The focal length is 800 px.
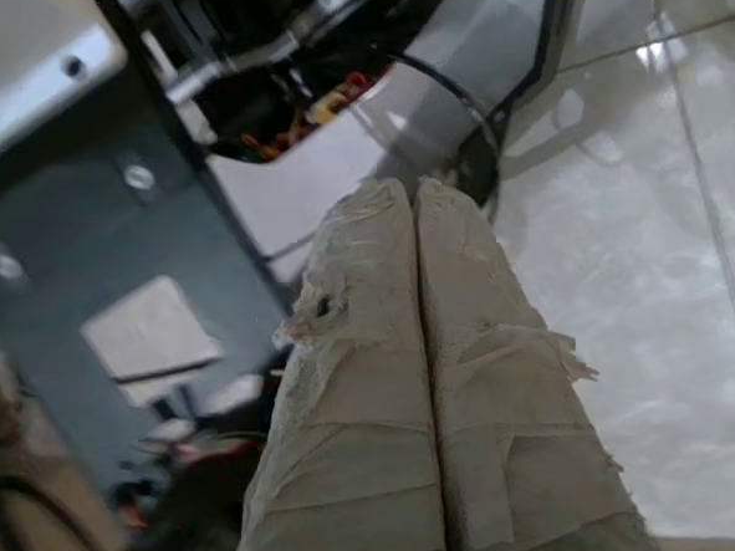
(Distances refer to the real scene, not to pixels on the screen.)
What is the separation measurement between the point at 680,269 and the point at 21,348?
0.62m

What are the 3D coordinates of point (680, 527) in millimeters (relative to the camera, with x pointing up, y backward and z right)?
(-287, -940, 354)

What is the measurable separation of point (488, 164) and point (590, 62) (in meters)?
0.20

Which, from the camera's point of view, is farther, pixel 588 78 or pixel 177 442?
pixel 588 78

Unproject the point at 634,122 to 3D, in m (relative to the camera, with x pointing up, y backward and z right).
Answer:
(0.147, -0.782, 0.254)

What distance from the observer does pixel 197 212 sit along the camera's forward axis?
17.48 inches

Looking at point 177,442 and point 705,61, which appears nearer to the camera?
point 177,442

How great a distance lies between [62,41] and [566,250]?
595 millimetres

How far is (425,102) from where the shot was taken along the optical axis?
0.64 metres

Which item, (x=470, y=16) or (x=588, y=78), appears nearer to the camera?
(x=470, y=16)

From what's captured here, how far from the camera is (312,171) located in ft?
2.39

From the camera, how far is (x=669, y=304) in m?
0.84

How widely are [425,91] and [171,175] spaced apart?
0.26 m

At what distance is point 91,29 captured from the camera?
1.359ft

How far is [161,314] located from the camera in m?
0.46

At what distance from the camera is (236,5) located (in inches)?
30.08

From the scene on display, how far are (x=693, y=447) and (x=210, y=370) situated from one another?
628 millimetres

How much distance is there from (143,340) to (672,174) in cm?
54.4

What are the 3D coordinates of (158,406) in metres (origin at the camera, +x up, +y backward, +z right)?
(-0.076, -0.469, -0.122)

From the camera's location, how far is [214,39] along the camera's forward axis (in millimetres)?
783

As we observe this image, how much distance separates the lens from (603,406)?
0.93 meters
